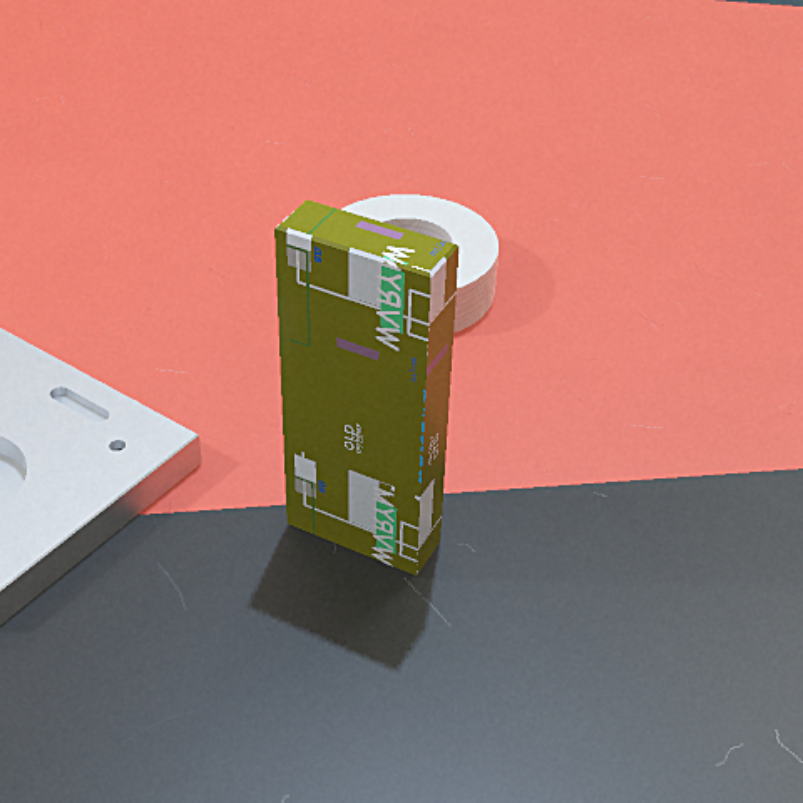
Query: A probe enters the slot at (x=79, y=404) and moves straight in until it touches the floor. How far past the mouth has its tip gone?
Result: roughly 3 millimetres
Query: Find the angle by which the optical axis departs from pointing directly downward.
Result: roughly 50 deg
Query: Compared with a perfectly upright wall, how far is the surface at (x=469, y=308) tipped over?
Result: roughly 0 deg
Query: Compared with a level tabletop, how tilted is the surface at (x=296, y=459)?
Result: roughly 90 deg
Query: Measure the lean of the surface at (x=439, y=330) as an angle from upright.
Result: roughly 0 deg
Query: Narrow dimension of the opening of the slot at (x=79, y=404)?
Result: roughly 6 millimetres
